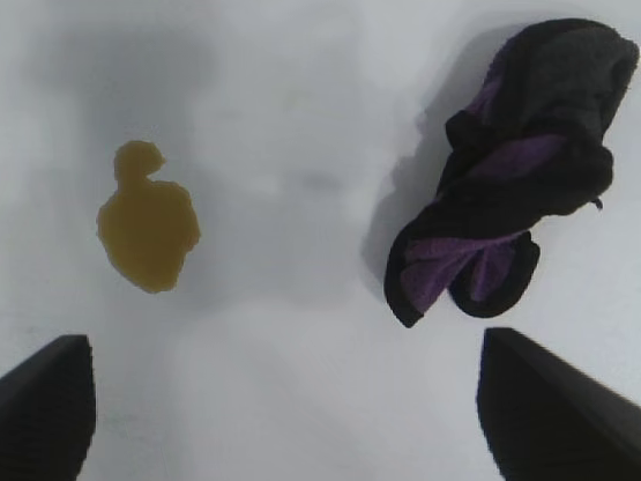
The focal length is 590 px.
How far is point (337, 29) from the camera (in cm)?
29.9
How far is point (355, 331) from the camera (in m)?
0.291
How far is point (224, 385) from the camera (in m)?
0.306
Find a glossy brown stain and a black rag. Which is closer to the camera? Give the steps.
Glossy brown stain: pixel (148, 227), depth ~ 32.1 cm
Black rag: pixel (508, 220), depth ~ 22.3 cm
Comparison: 22.3 < 32.1
Closer: black rag
